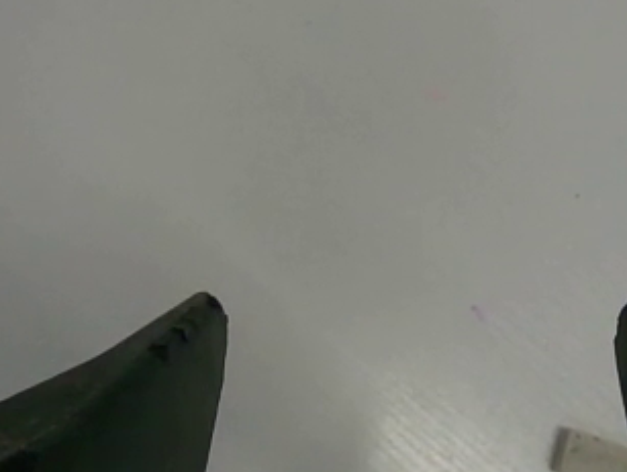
**Question:** What depth would a depth sensor at the camera report for the surface at 35,121? Measure in centimeters. Leave out the unit.
**Answer:** 38.9

**Question:** Let me know the depth of the surface at 570,88. Measure in centimeters. Leave out the unit.
**Answer:** 40.2

**Question:** Between the surface at 207,13 and the surface at 331,362, what's the distance? Measure in centimeters. Leave out the unit.
**Answer:** 18.2

**Question:** Report the depth value at the surface at 513,428. Measure in centimeters. Leave out the unit.
**Answer:** 36.2

**Question:** Next, the distance between the surface at 513,428 and the surface at 570,88. Measure in centimeters. Leave out the unit.
**Answer:** 17.4

**Question:** Looking at this photo, what's the depth of the surface at 331,362? Measure in centimeters. Leave out the unit.
**Answer:** 36.7

